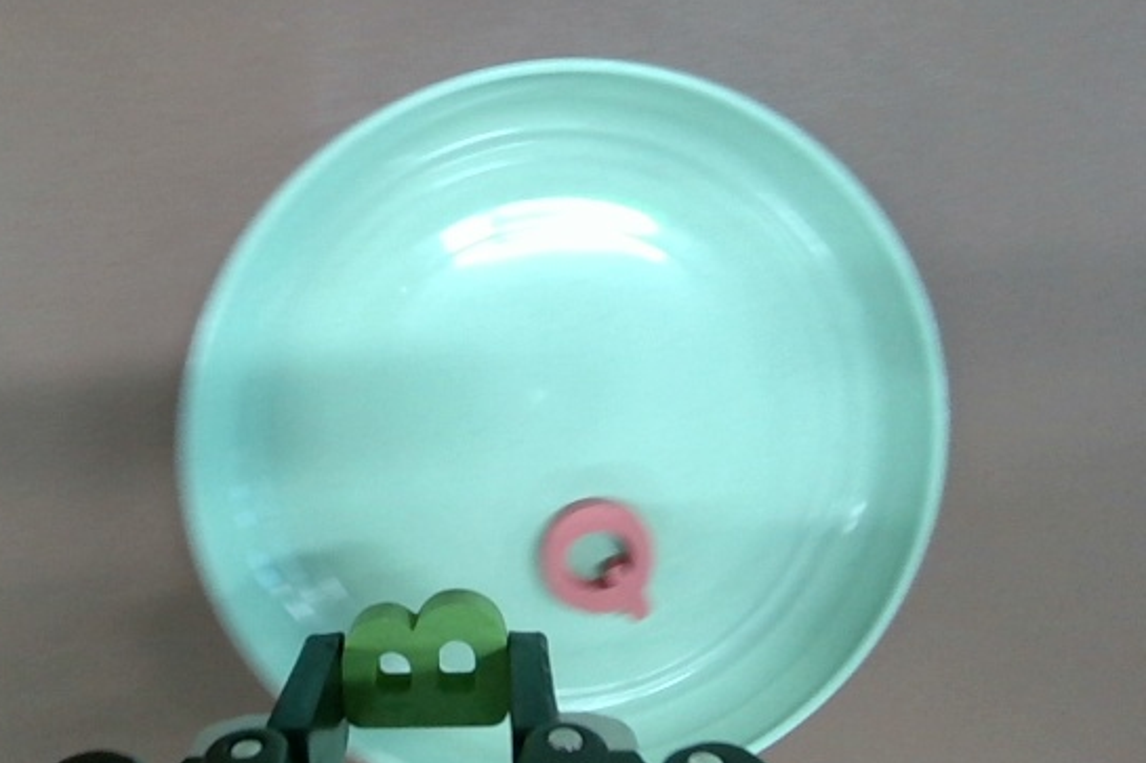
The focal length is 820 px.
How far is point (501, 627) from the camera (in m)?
0.149
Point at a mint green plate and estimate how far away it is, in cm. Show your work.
Location: (560, 282)
Opposite edges: (198, 328), (942, 468)
Size in pixels = √((942 − 198)² + (468 − 328)²) = 757 px
Physical size ≈ 19.5 cm
Depth = focal length × physical size ÷ size in pixels = 820 × 19.5 ÷ 757 = 21.1 cm
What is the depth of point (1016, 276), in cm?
23.5
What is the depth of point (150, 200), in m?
0.220
